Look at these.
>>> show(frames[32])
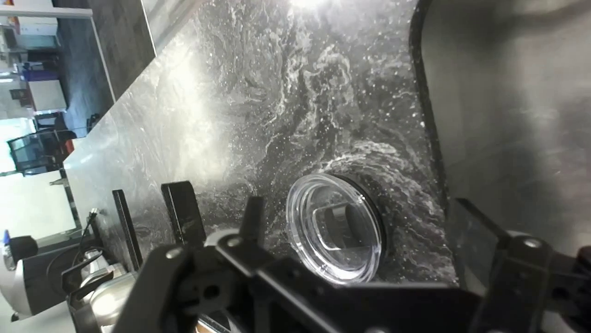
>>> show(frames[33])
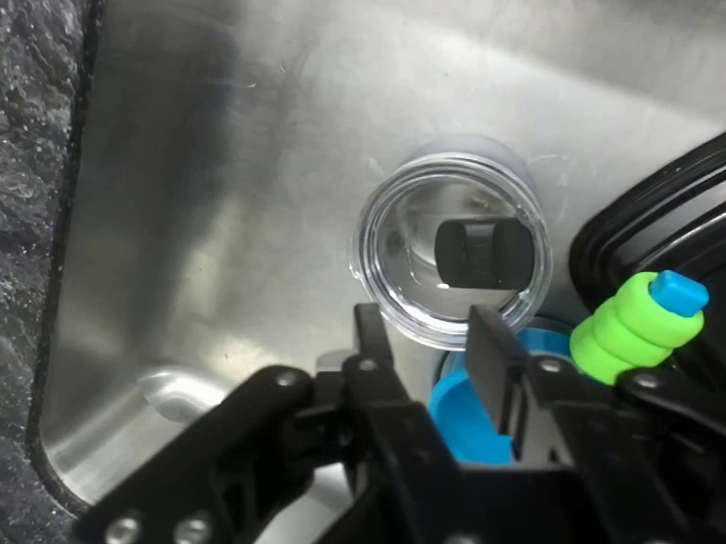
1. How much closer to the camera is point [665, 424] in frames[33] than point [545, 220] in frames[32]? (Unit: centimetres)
15.7 cm.
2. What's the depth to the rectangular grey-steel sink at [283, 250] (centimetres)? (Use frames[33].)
40.3 cm.
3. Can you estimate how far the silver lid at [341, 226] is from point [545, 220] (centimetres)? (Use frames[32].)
16.6 cm.
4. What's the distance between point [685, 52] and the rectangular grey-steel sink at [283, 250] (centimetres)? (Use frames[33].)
26.9 cm.
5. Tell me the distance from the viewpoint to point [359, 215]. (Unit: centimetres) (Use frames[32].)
24.0 cm.
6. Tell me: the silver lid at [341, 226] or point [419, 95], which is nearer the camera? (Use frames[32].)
Point [419, 95].
